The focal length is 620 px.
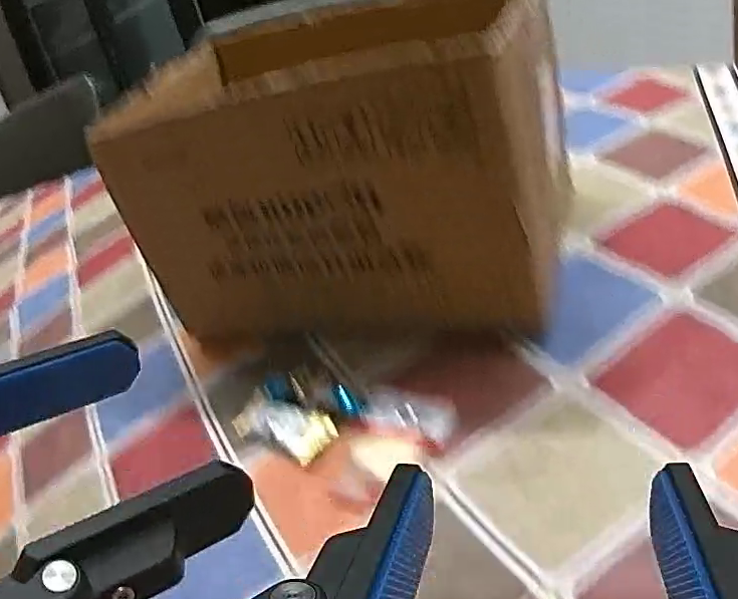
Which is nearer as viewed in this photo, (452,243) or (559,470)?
(559,470)

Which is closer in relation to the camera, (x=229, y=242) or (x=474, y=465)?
(x=474, y=465)

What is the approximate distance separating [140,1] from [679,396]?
179.5 cm

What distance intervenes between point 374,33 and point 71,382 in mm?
292

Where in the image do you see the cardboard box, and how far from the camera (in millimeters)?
(352, 174), 265 millimeters

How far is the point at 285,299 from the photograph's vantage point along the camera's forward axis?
13.24 inches

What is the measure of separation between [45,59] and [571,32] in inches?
65.03

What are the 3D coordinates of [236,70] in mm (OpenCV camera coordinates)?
(-101, -159, 414)

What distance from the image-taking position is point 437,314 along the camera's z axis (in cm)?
30.7

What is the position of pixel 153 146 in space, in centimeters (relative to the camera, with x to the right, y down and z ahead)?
(-11.2, -7.4, 29.3)

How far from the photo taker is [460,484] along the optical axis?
0.834ft

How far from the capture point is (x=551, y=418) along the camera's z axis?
0.263m

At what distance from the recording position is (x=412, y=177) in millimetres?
255

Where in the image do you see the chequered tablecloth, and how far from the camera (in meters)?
(622, 475), 0.228 meters

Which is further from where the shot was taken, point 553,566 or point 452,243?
point 452,243

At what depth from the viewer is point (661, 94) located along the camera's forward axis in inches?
18.28

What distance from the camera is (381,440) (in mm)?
277

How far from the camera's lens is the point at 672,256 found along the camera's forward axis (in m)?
0.312

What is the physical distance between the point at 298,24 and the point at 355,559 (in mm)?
361
